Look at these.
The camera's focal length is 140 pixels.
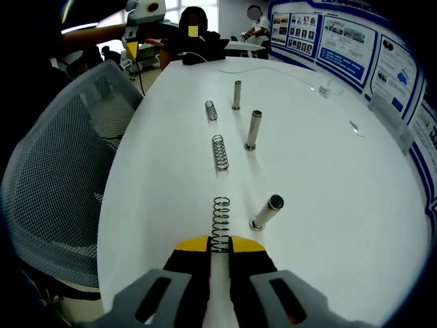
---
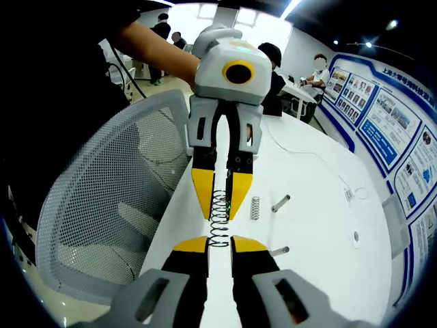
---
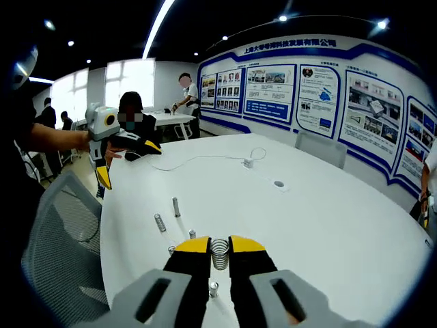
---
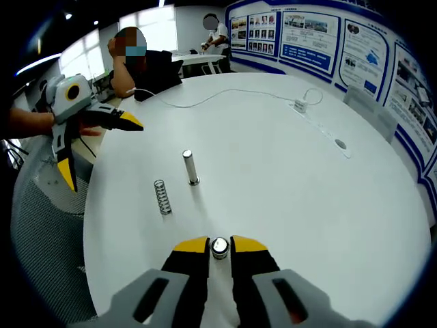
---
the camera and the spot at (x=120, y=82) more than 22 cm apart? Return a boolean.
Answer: True
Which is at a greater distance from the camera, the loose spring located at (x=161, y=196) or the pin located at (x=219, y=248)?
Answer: The loose spring
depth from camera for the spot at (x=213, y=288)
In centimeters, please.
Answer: 12 cm
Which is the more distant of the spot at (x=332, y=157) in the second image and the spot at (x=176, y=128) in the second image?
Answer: The spot at (x=332, y=157) in the second image
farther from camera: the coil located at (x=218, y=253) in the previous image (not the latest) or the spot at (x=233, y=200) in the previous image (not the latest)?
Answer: The spot at (x=233, y=200) in the previous image (not the latest)
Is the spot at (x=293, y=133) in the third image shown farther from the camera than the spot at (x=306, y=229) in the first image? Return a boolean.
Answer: True
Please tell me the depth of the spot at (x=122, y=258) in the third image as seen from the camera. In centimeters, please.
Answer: 20 cm
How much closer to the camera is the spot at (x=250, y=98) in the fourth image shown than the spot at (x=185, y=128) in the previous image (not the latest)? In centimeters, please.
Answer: 207 cm
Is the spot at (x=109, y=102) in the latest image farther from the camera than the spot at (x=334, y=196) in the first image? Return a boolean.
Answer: True
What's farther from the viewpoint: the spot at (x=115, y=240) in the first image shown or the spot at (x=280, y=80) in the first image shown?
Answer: The spot at (x=280, y=80) in the first image shown
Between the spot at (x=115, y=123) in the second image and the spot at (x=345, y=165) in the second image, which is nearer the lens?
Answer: The spot at (x=115, y=123) in the second image
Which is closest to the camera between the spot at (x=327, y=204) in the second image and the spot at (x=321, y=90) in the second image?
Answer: The spot at (x=327, y=204) in the second image
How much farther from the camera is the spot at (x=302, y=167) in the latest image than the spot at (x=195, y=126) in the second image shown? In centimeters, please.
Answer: 9 cm
